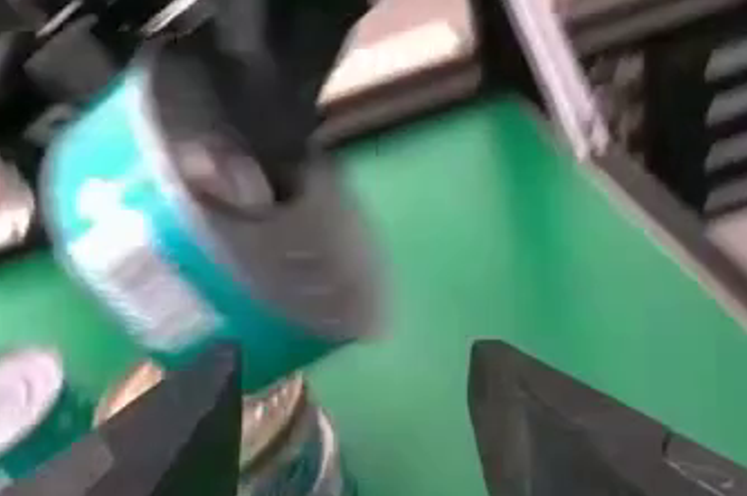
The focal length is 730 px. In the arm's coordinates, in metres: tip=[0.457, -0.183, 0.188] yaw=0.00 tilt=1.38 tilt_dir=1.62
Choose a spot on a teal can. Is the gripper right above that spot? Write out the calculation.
Teal can: at (10, 416)
Spot straight below the gripper: below the picture
Offset right in the picture ≈ -0.203 m
Offset up in the picture ≈ 0.188 m
Picture right, in the arm's axes = (cos(yaw), sin(yaw)) = (cos(0.00), sin(0.00)) = (1.000, 0.000)
Picture up, in the arm's axes = (-sin(yaw), cos(yaw)) = (0.000, 1.000)
Move = offset right * picture right + offset up * picture up = -0.203 * (1.000, 0.000) + 0.188 * (0.000, 1.000) = (-0.203, 0.188) m
Target = tip + move = (0.457, -0.183) + (-0.203, 0.188) = (0.254, 0.005) m
Length of the move = sqrt((-0.203)^2 + 0.188^2) = 0.277 m
Lined up (within 0.02 m)? 0.277 >= 0.02, so no
